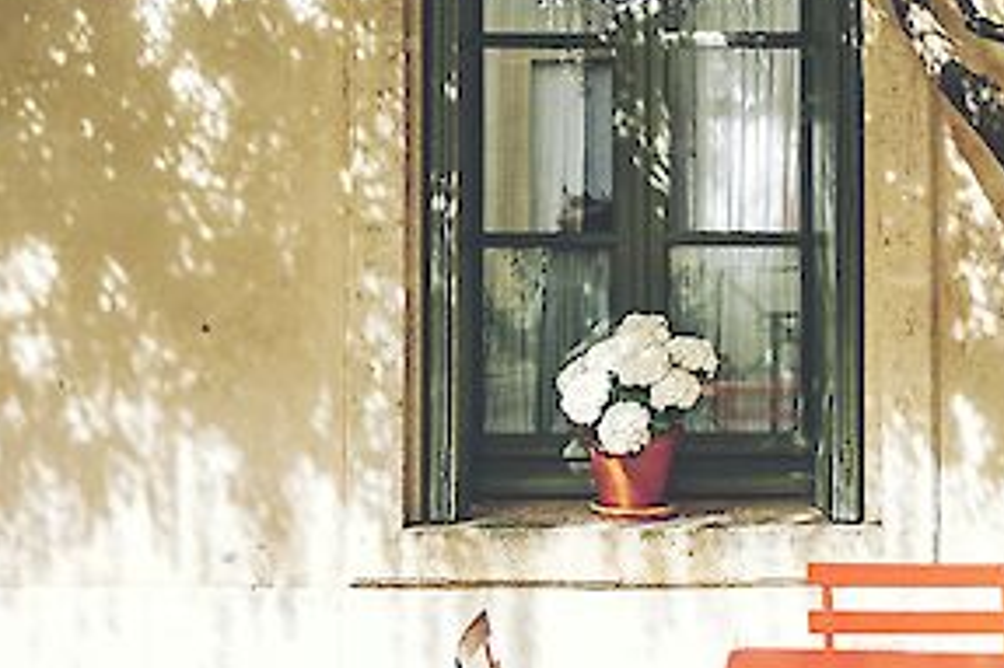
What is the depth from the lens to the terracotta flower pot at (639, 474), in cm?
621.1
